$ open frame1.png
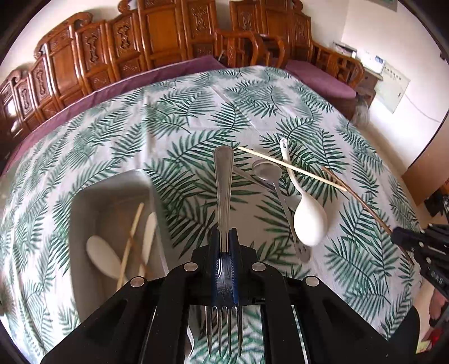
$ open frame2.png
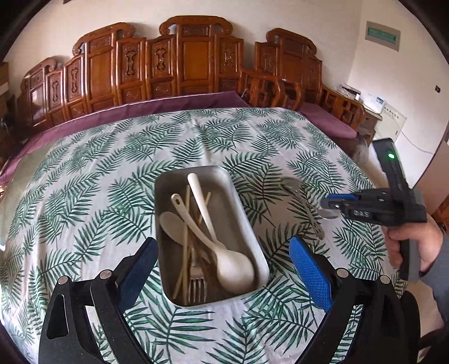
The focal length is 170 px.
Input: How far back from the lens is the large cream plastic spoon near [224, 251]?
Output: ~9 in
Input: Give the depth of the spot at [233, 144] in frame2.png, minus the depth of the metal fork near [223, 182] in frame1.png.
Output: 12 in
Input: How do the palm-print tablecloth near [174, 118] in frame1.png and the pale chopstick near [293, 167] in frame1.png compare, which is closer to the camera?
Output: the pale chopstick
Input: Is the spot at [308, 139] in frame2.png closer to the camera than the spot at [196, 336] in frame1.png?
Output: no
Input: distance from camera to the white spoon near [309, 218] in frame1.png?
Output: ~7 in
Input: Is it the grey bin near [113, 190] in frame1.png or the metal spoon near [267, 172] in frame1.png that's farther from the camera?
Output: the metal spoon
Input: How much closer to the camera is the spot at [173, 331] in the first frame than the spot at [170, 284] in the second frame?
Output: 6 in
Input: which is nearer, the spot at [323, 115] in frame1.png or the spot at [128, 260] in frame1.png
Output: the spot at [128, 260] in frame1.png
